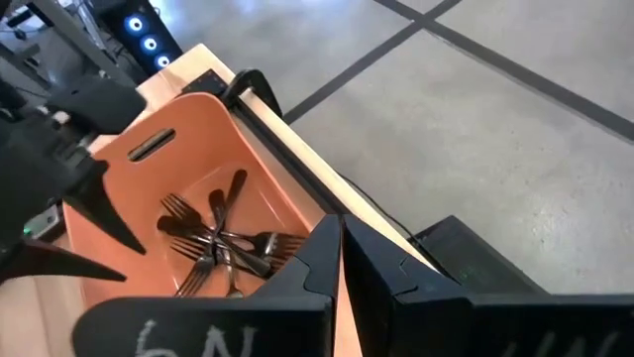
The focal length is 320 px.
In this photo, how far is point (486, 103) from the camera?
1383 millimetres

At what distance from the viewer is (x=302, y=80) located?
5.606 ft

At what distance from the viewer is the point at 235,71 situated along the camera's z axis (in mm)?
1876

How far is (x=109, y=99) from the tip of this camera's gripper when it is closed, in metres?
0.18

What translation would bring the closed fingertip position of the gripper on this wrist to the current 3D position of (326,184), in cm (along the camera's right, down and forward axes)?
(0.3, -0.8, 27.1)

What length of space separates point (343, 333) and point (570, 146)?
4.342 feet

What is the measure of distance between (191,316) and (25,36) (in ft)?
9.65

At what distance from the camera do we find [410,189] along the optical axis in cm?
127.0

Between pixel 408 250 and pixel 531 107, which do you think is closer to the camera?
pixel 408 250

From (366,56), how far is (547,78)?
82.6cm

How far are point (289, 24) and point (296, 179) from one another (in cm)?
185.5

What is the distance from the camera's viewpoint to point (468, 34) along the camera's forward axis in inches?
63.14

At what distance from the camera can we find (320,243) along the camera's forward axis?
0.08m

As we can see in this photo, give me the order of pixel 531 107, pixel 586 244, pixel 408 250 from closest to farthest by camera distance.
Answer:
pixel 408 250 < pixel 586 244 < pixel 531 107

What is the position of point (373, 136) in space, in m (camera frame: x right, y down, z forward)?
(0.260, -0.176, 1.429)

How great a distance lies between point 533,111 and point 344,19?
1.13 m

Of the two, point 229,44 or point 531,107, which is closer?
point 531,107

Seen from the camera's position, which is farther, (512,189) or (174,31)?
(174,31)

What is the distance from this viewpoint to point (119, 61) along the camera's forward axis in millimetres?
1793

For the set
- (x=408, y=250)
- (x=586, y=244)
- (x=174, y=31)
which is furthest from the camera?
(x=174, y=31)

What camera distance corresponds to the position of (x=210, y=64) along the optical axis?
555 millimetres

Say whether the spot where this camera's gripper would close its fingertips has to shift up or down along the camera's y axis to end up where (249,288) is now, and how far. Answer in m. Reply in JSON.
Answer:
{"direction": "down", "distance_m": 0.104}

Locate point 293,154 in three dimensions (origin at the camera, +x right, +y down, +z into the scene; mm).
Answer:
(-27, -28, 413)

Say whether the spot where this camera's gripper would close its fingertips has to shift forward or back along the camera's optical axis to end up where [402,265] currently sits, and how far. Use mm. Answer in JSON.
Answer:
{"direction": "back", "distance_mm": 38}

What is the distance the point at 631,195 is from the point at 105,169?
1488mm

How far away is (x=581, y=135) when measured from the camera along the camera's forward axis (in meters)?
1.22

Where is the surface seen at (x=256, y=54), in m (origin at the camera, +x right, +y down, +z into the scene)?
(-0.351, -0.728, 1.922)
